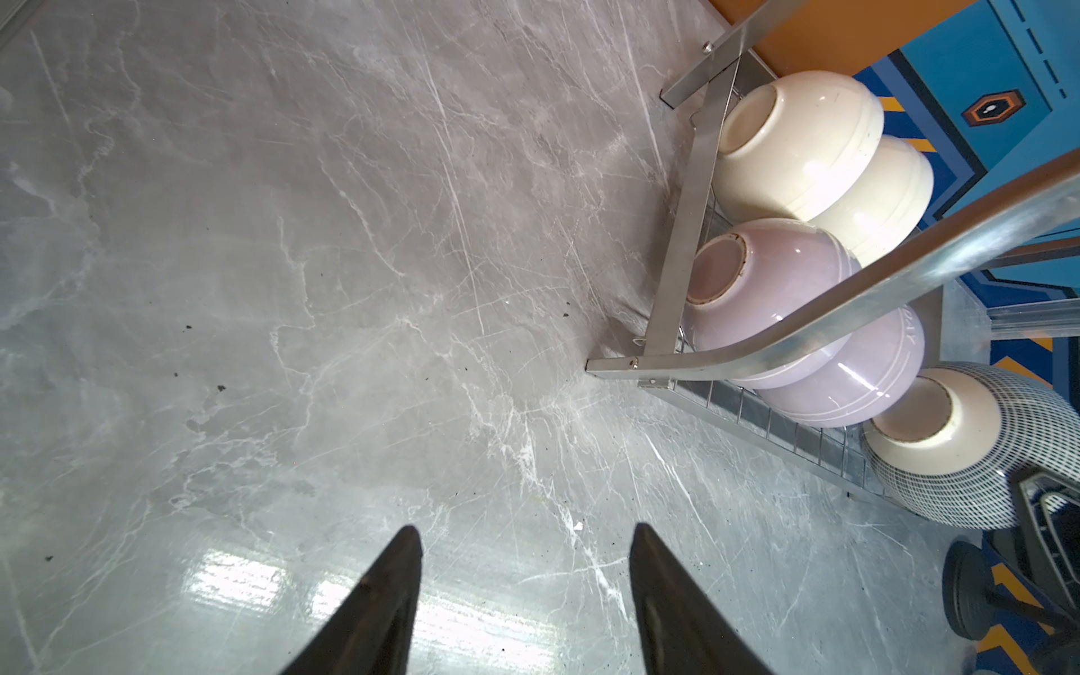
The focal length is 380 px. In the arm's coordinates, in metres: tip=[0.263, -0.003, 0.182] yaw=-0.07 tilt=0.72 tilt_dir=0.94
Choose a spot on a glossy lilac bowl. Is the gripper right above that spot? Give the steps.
Glossy lilac bowl: pixel (868, 376)
Where the gripper would land: (419, 446)
Gap right in the picture ~ 0.260 m
Gap up in the picture ~ 0.042 m
Picture right, in the arm's axes = (cos(yaw), sin(yaw)) = (cos(-0.07), sin(-0.07)) = (0.998, -0.070)
Picture up, in the arm's axes = (-sin(yaw), cos(yaw)) = (0.070, 0.998)
Move = gap right * picture right + gap up * picture up = 0.260 * (0.998, -0.070) + 0.042 * (0.070, 0.998) = (0.262, 0.024) m
Goal = tip + move = (0.263, -0.003) + (0.262, 0.024) = (0.525, 0.021) m
Distance to move = sqrt(0.262**2 + 0.024**2) = 0.263 m
Lined up (within 0.02 m)? 0.263 >= 0.02, so no
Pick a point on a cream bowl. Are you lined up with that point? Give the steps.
Cream bowl: pixel (879, 209)
Where the gripper would land: (419, 446)
Gap right in the picture ~ 0.296 m
Gap up in the picture ~ 0.154 m
Picture right, in the arm's axes = (cos(yaw), sin(yaw)) = (cos(-0.07), sin(-0.07)) = (0.998, -0.070)
Picture up, in the arm's axes = (-sin(yaw), cos(yaw)) = (0.070, 0.998)
Move = gap right * picture right + gap up * picture up = 0.296 * (0.998, -0.070) + 0.154 * (0.070, 0.998) = (0.306, 0.133) m
Goal = tip + move = (0.263, -0.003) + (0.306, 0.133) = (0.569, 0.130) m
Distance to move = sqrt(0.306**2 + 0.133**2) = 0.334 m
Lined up (within 0.02 m)? 0.334 >= 0.02, so no
